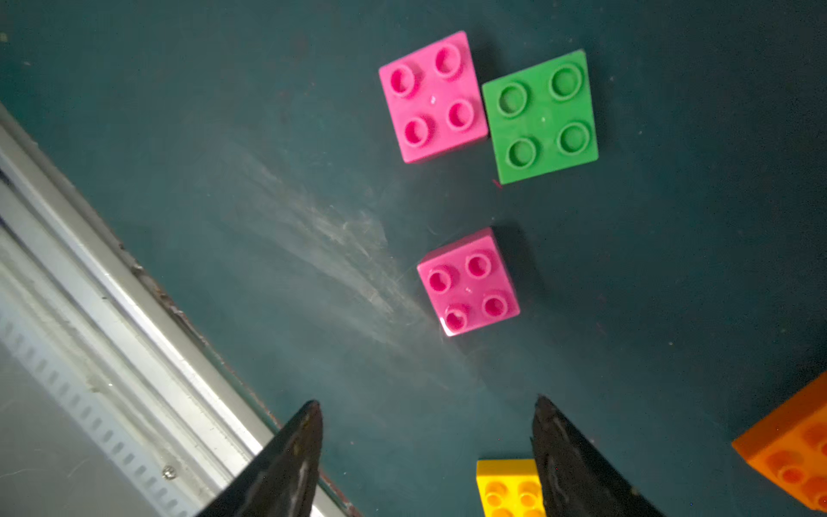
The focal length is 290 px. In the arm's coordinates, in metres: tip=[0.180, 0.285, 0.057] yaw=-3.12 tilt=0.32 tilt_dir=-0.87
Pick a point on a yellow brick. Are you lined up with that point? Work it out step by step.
Yellow brick: at (507, 487)
Spot straight below the gripper: (438, 341)
Error right in the image: about 0.038 m
Error up in the image: about -0.068 m
Image right, in the arm's axes = (cos(yaw), sin(yaw)) = (cos(-3.12), sin(-3.12)) = (-1.000, -0.022)
Image up, in the arm's axes = (-sin(yaw), cos(yaw)) = (0.022, -1.000)
Move = error right * image right + error up * image up = 0.038 * (-1.000, -0.022) + (-0.068) * (0.022, -1.000) = (-0.039, 0.067) m
Target = tip + move = (0.180, 0.285) + (-0.039, 0.067) = (0.141, 0.352) m
Distance to move = sqrt((-0.039)^2 + 0.067^2) = 0.078 m
Lined up (within 0.02 m)? 0.078 >= 0.02, so no
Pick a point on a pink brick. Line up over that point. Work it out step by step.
Pink brick: at (431, 96)
Spot straight below the gripper: (438, 341)
Error right in the image: about -0.001 m
Error up in the image: about 0.099 m
Image right, in the arm's axes = (cos(yaw), sin(yaw)) = (cos(-3.12), sin(-3.12)) = (-1.000, -0.022)
Image up, in the arm's axes = (-sin(yaw), cos(yaw)) = (0.022, -1.000)
Move = error right * image right + error up * image up = -0.001 * (-1.000, -0.022) + 0.099 * (0.022, -1.000) = (0.003, -0.099) m
Target = tip + move = (0.180, 0.285) + (0.003, -0.099) = (0.183, 0.186) m
Distance to move = sqrt(0.003^2 + (-0.099)^2) = 0.099 m
Lined up to begin with (within 0.02 m)? 0.099 >= 0.02, so no
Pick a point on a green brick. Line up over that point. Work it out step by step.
Green brick: at (540, 115)
Spot straight below the gripper: (438, 341)
Error right in the image: about 0.036 m
Error up in the image: about 0.091 m
Image right, in the arm's axes = (cos(yaw), sin(yaw)) = (cos(-3.12), sin(-3.12)) = (-1.000, -0.022)
Image up, in the arm's axes = (-sin(yaw), cos(yaw)) = (0.022, -1.000)
Move = error right * image right + error up * image up = 0.036 * (-1.000, -0.022) + 0.091 * (0.022, -1.000) = (-0.034, -0.092) m
Target = tip + move = (0.180, 0.285) + (-0.034, -0.092) = (0.146, 0.193) m
Distance to move = sqrt((-0.034)^2 + (-0.092)^2) = 0.098 m
Lined up to begin with (within 0.02 m)? 0.098 >= 0.02, so no
